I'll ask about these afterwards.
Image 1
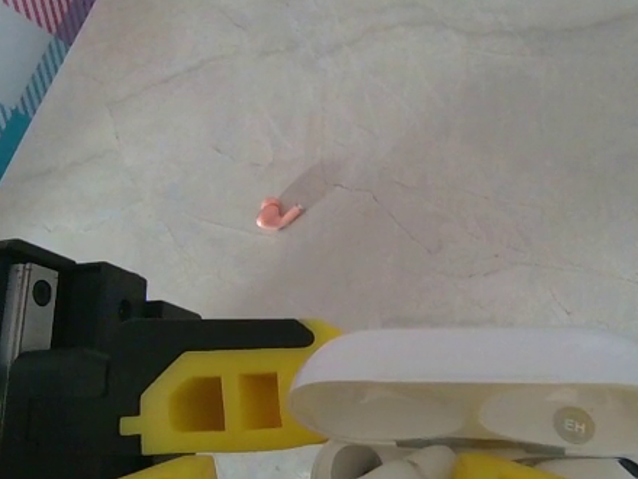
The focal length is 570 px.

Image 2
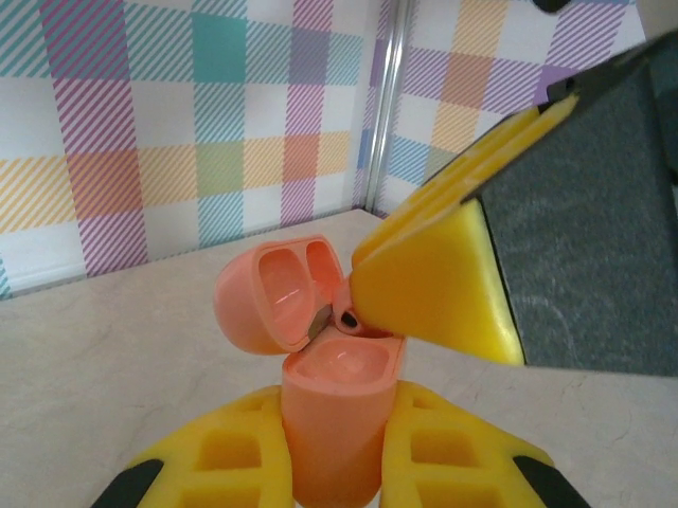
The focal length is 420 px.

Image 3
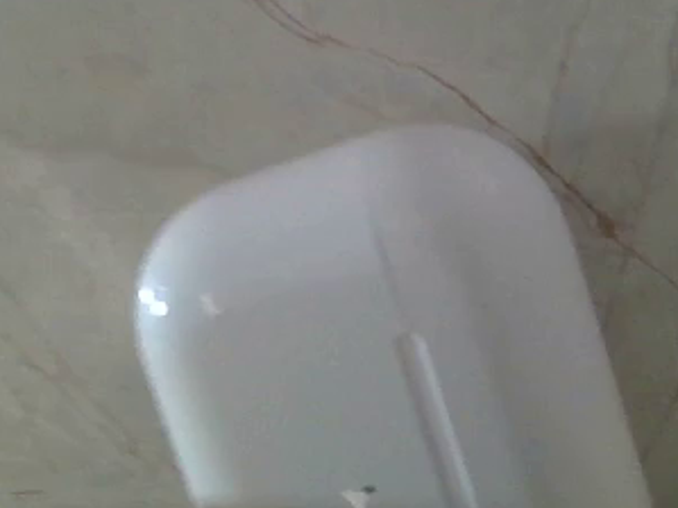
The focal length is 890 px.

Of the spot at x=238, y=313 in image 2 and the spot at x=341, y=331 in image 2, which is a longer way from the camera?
spot at x=341, y=331 in image 2
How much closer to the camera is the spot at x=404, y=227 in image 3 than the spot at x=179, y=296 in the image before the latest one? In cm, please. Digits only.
47.7
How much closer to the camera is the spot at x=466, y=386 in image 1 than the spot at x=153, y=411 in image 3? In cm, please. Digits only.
2.8
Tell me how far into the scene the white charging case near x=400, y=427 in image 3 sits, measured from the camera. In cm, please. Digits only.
8.0
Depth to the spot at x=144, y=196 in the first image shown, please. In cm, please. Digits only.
46.1
